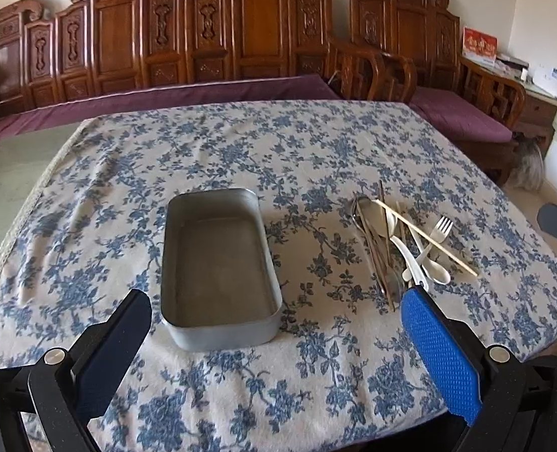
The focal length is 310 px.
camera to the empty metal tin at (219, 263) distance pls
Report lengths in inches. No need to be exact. 15 inches.
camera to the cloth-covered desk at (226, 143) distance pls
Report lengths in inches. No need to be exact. 25 inches.
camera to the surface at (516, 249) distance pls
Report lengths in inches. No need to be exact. 16 inches.
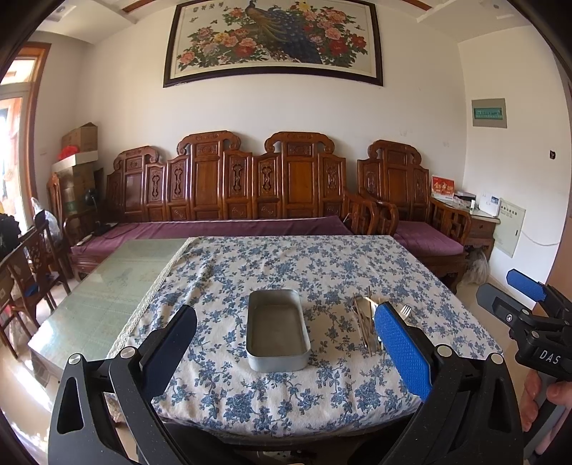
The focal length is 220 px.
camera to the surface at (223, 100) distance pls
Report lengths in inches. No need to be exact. 55 inches.
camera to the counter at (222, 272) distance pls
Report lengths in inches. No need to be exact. 28 inches.
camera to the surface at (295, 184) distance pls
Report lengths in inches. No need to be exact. 62 inches.
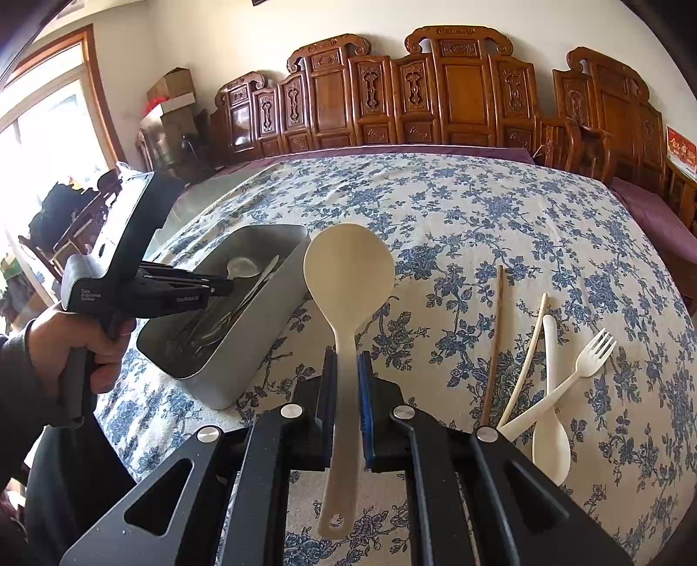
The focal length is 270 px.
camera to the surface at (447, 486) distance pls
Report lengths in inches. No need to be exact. 2 inches.
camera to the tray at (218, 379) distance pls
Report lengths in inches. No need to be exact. 7 inches.
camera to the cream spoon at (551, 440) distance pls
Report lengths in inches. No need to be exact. 5 inches.
